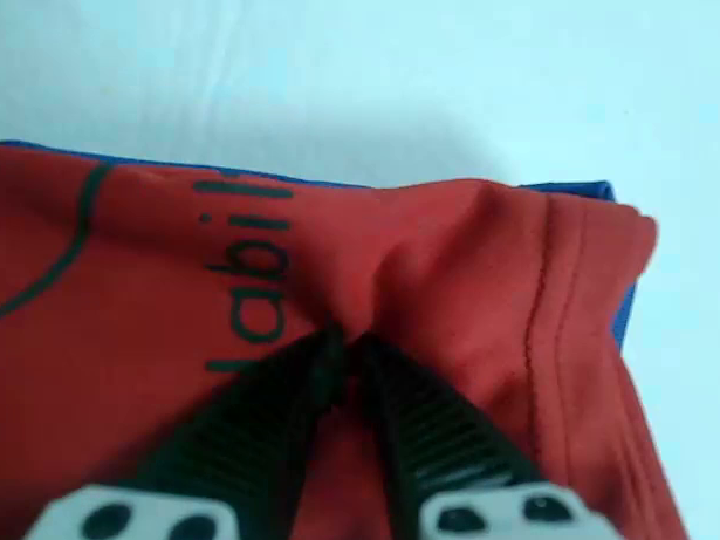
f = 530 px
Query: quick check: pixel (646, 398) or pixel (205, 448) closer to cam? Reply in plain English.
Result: Pixel (205, 448), it seems.
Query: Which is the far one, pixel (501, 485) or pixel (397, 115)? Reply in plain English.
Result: Probably pixel (397, 115).
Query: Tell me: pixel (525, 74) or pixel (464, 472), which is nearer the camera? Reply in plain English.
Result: Pixel (464, 472) is closer to the camera.
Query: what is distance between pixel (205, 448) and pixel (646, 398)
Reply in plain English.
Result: Around 15.2 centimeters, point to point.
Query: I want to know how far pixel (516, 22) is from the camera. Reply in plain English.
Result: 16.5 centimeters, roughly.
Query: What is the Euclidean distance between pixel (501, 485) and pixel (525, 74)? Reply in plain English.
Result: Around 13.1 centimeters.
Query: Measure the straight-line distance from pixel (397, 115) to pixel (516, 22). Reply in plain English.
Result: About 4.9 centimeters, straight-line.
